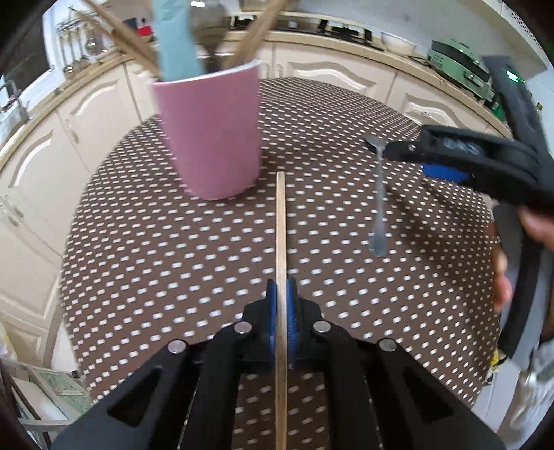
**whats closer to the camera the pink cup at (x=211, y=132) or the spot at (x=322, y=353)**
the spot at (x=322, y=353)

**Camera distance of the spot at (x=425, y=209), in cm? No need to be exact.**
20 cm

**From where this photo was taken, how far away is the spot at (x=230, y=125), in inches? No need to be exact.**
5 in

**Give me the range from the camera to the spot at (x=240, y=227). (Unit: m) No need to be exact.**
0.17 m

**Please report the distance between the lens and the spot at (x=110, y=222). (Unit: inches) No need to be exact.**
7 in

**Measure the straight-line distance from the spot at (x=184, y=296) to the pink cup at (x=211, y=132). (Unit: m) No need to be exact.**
0.12 m

